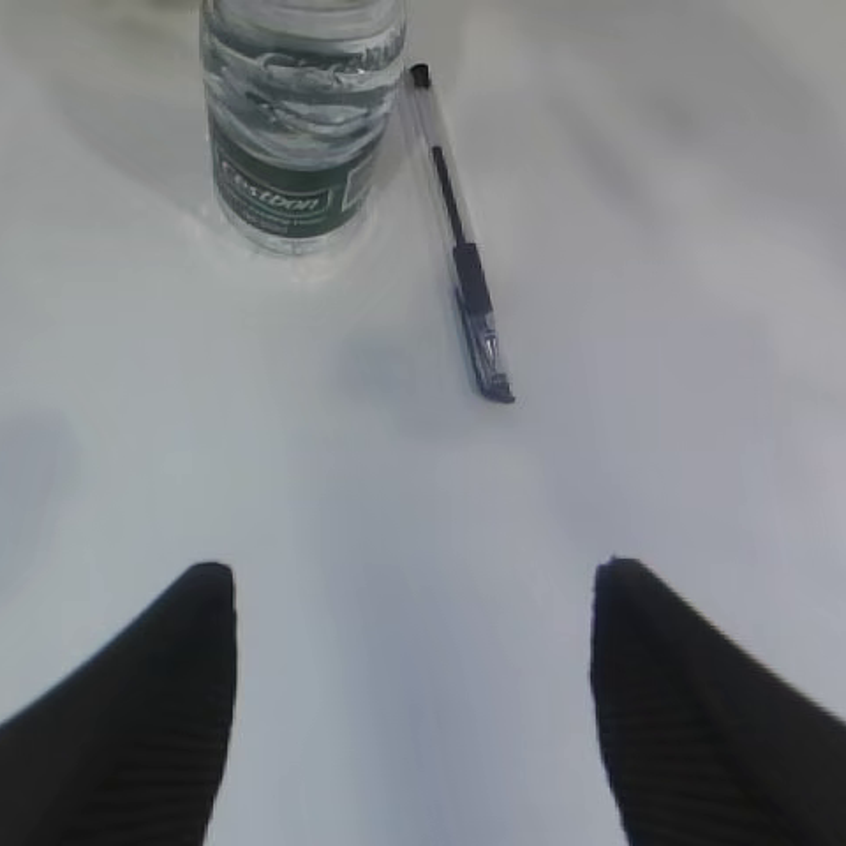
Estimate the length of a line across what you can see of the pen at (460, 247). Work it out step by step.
Actual size ~ 15.0 cm
Edge pixels: (418, 64), (496, 400)
Apparent size = sqrt((496 - 418)**2 + (400 - 64)**2) = 345 px
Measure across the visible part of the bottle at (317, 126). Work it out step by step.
Actual size ~ 5.4 cm
Edge pixels: (212, 126), (383, 126)
Apparent size = 383 - 212 = 171 px
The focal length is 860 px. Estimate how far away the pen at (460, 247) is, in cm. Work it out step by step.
Distance from the camera = focal length * actual size / apparent size = 860 * 15.0 / 345 = 37.4 cm
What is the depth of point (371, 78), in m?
0.246
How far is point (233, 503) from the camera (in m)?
0.321
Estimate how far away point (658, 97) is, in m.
0.392
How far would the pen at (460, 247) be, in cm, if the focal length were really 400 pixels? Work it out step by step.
Distance from the camera = focal length * actual size / apparent size = 400 * 15.0 / 345 = 17.4 cm
